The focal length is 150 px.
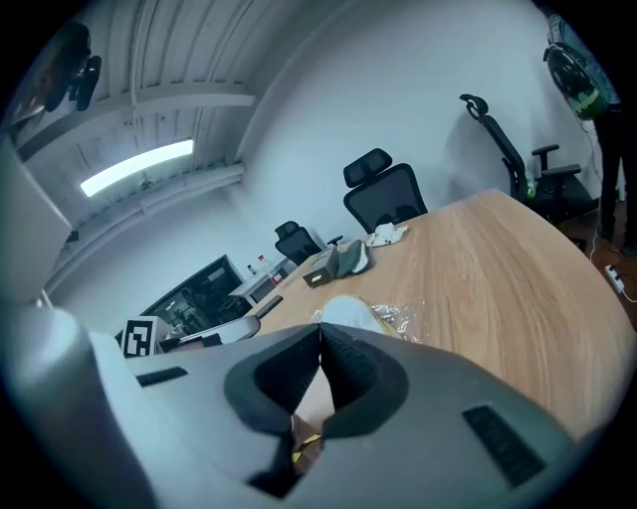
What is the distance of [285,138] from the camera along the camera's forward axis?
1590 mm

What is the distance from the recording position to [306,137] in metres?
1.45

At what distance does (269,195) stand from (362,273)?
225.9 centimetres

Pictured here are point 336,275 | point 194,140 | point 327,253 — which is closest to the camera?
point 336,275

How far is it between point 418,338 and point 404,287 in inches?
5.53

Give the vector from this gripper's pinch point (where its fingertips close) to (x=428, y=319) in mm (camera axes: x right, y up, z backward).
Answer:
(195, -61, -104)

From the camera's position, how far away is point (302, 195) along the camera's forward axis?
192.7 centimetres

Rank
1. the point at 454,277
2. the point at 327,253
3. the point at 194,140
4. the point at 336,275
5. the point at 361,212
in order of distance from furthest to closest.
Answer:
the point at 194,140
the point at 361,212
the point at 327,253
the point at 336,275
the point at 454,277

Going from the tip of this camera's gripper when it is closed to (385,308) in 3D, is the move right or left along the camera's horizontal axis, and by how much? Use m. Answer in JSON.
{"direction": "right", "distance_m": 0.153}

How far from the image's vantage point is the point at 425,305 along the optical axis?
9.36 inches

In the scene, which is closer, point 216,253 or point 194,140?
point 194,140

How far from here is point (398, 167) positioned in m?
0.89

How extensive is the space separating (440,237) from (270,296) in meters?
0.87

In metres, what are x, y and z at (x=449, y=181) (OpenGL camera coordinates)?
(1.109, 0.602, -0.961)

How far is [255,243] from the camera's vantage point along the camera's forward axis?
286.7 centimetres

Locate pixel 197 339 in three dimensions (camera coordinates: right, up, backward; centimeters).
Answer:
(-14.1, -10.2, -13.4)

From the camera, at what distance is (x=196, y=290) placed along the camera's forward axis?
2.12m

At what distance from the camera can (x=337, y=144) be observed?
1.33 metres

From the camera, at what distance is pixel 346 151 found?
1.32m

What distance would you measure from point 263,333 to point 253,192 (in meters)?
2.61

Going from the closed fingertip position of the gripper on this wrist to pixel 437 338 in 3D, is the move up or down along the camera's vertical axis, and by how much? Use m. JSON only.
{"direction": "down", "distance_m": 0.076}

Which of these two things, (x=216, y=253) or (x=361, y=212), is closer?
(x=361, y=212)

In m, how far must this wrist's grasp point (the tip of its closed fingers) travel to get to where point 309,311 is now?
0.39

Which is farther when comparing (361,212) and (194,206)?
(194,206)

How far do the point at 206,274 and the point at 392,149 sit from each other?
3.15 meters

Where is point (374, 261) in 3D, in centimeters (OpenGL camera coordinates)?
(20.1, -3.3, -51.4)

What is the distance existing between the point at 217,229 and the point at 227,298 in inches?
50.87
